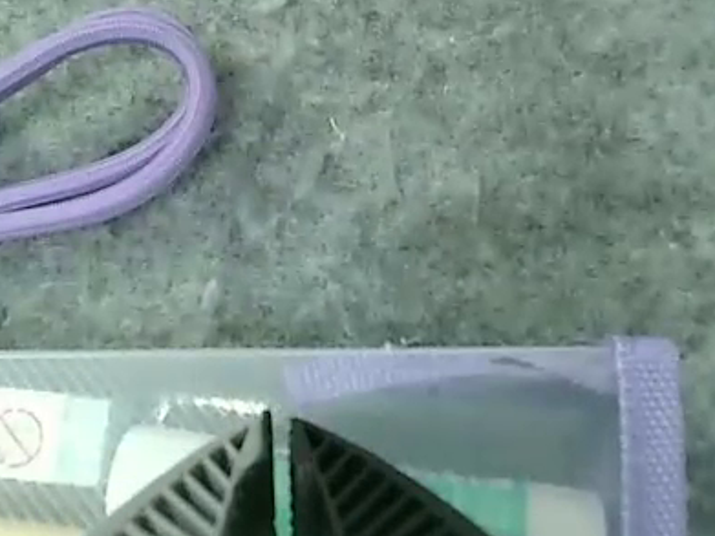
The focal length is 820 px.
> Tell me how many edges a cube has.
Twelve edges
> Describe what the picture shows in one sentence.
A dark gripper is over a clear pouch with purple trim that holds a few items, with a looped purple cord lying nearby on a mottled grey surface.
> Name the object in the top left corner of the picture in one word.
Cord
> The grey mat @ <582, 85> closer than the pouch @ <650, 487>? Format: JSON
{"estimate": false}
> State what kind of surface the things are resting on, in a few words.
A mottled grey, felt-like surface
